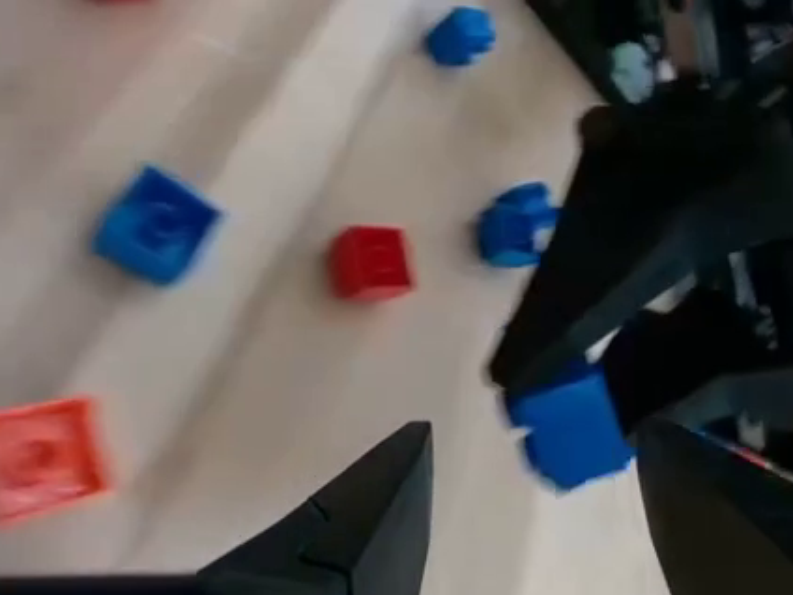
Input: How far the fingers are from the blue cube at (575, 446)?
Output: 4.7 centimetres
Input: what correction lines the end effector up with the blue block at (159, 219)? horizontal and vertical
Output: 12.4 centimetres left and 1.9 centimetres up
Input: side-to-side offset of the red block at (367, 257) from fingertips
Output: 5.9 centimetres left
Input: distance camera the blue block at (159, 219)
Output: 22.1 centimetres
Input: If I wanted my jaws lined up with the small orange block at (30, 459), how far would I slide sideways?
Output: 13.8 centimetres left
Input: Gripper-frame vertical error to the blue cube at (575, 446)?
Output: 2.3 centimetres down
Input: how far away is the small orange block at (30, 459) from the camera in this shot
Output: 17.5 centimetres
